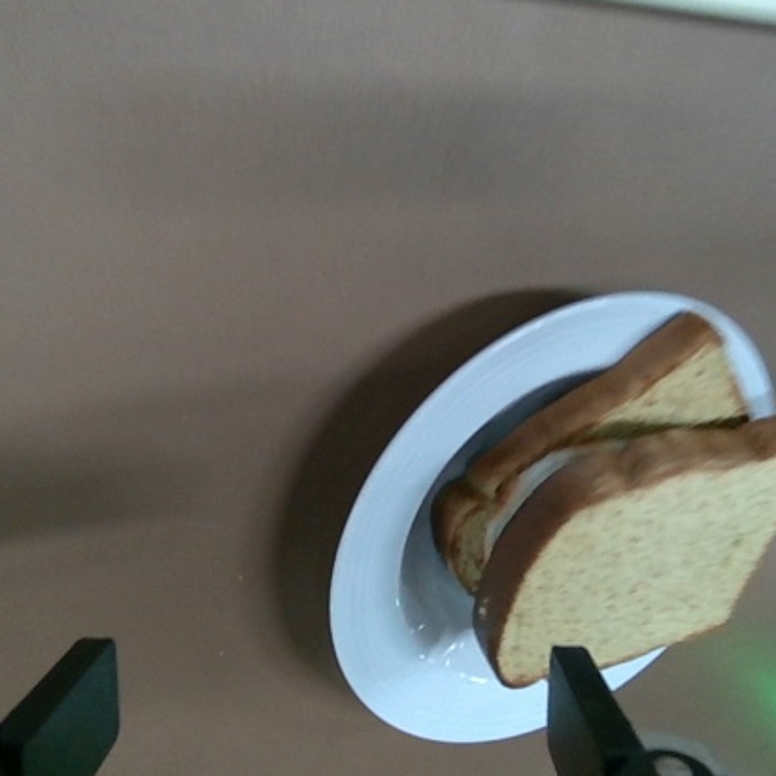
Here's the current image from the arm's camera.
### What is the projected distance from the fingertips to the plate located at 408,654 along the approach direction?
13.6 cm

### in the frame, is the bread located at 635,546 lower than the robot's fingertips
No

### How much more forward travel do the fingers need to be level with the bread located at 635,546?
10.1 cm

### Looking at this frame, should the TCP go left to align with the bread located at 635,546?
No

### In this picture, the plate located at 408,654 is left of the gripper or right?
Right

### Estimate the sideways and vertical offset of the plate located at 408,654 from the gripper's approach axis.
2.2 cm to the right, 5.2 cm down

